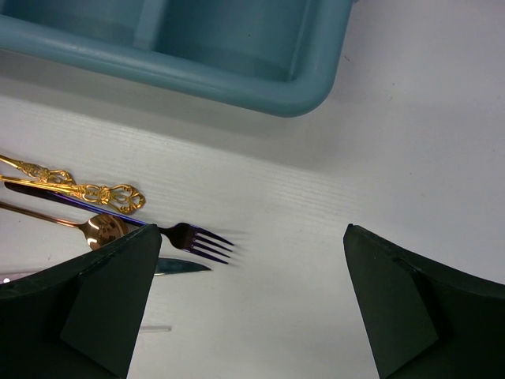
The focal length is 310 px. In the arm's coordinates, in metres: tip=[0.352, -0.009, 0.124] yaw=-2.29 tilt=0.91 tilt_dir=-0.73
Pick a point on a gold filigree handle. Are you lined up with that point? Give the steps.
Gold filigree handle: at (58, 177)
Spot straight below the gripper: (251, 220)
Offset right in the image ≈ -0.171 m
Offset up in the image ≈ 0.039 m
Image right, in the arm's axes = (cos(yaw), sin(yaw)) = (cos(-2.29), sin(-2.29)) = (-0.659, -0.752)
Image up, in the arm's axes = (-sin(yaw), cos(yaw)) = (0.752, -0.659)
Move = offset right · image right + offset up · image up = -0.171 · (-0.659, -0.752) + 0.039 · (0.752, -0.659) = (0.142, 0.103) m
Goal = tip + move = (0.352, -0.009) + (0.142, 0.103) = (0.494, 0.094) m
Distance to move = √(0.142² + 0.103²) = 0.175 m
Lined up (within 0.02 m)? 0.175 ≥ 0.02, so no
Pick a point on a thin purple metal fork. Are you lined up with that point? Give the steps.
Thin purple metal fork: at (186, 237)
Spot straight below the gripper: (251, 220)
Offset right in the image ≈ -0.058 m
Offset up in the image ≈ -0.015 m
Image right, in the arm's axes = (cos(yaw), sin(yaw)) = (cos(-2.29), sin(-2.29)) = (-0.659, -0.752)
Image up, in the arm's axes = (-sin(yaw), cos(yaw)) = (0.752, -0.659)
Move = offset right · image right + offset up · image up = -0.058 · (-0.659, -0.752) + (-0.015) · (0.752, -0.659) = (0.027, 0.054) m
Goal = tip + move = (0.352, -0.009) + (0.027, 0.054) = (0.379, 0.045) m
Distance to move = √(0.027² + 0.054²) = 0.060 m
Lined up (within 0.02 m)? 0.060 ≥ 0.02, so no
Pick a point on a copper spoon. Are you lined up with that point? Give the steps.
Copper spoon: at (102, 229)
Spot straight below the gripper: (251, 220)
Offset right in the image ≈ -0.128 m
Offset up in the image ≈ -0.007 m
Image right, in the arm's axes = (cos(yaw), sin(yaw)) = (cos(-2.29), sin(-2.29)) = (-0.659, -0.752)
Image up, in the arm's axes = (-sin(yaw), cos(yaw)) = (0.752, -0.659)
Move = offset right · image right + offset up · image up = -0.128 · (-0.659, -0.752) + (-0.007) · (0.752, -0.659) = (0.079, 0.101) m
Goal = tip + move = (0.352, -0.009) + (0.079, 0.101) = (0.431, 0.092) m
Distance to move = √(0.079² + 0.101²) = 0.128 m
Lined up (within 0.02 m)? 0.128 ≥ 0.02, so no
